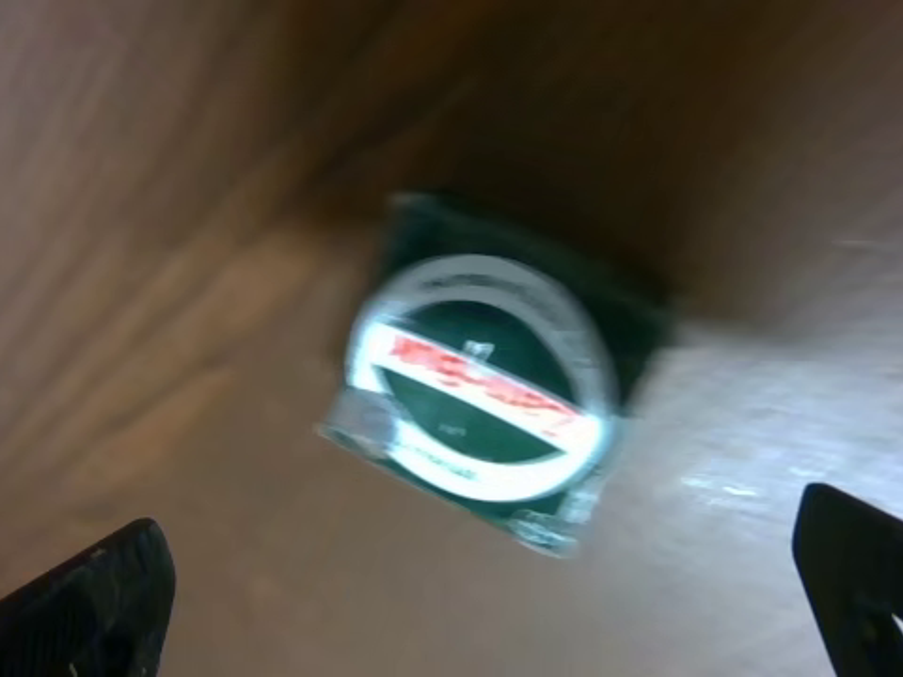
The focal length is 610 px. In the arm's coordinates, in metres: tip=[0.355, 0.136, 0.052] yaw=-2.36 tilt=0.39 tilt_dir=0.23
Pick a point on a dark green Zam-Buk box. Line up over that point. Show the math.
Dark green Zam-Buk box: pixel (505, 339)
Spot straight below the gripper: (525, 459)
Gap right in the picture ≈ -0.004 m
Gap up in the picture ≈ 0.027 m
Picture right, in the arm's axes = (cos(yaw), sin(yaw)) = (cos(-2.36), sin(-2.36)) = (-0.710, -0.704)
Picture up, in the arm's axes = (-sin(yaw), cos(yaw)) = (0.704, -0.710)
Move = gap right * picture right + gap up * picture up = -0.004 * (-0.710, -0.704) + 0.027 * (0.704, -0.710) = (0.022, -0.016) m
Target = tip + move = (0.355, 0.136) + (0.022, -0.016) = (0.377, 0.120) m
Distance to move = sqrt(0.022^2 + (-0.016)^2) = 0.027 m
Lined up before the move (within 0.02 m)? 0.027 >= 0.02, so no
